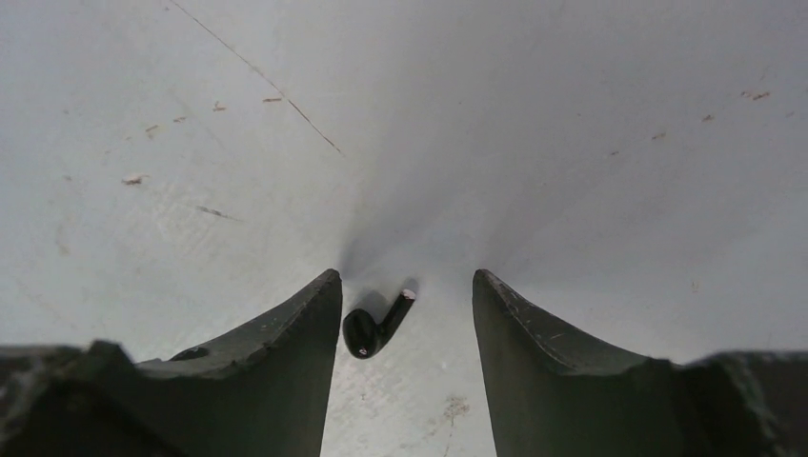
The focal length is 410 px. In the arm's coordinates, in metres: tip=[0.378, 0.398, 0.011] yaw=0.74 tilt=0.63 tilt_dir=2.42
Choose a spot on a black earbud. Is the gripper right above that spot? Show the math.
Black earbud: pixel (366, 333)
Where the gripper would land: (406, 274)
Gap right in the picture ~ -0.014 m
Gap up in the picture ~ -0.021 m
Picture right, in the arm's axes = (cos(yaw), sin(yaw)) = (cos(0.74), sin(0.74)) = (0.738, 0.674)
Picture up, in the arm's axes = (-sin(yaw), cos(yaw)) = (-0.674, 0.738)
Move = gap right * picture right + gap up * picture up = -0.014 * (0.738, 0.674) + (-0.021) * (-0.674, 0.738) = (0.004, -0.025) m
New position = tip + move = (0.378, 0.398) + (0.004, -0.025) = (0.382, 0.373) m
Distance to move = sqrt(0.004**2 + (-0.025)**2) = 0.025 m
Lined up (within 0.02 m)? 0.025 >= 0.02, so no
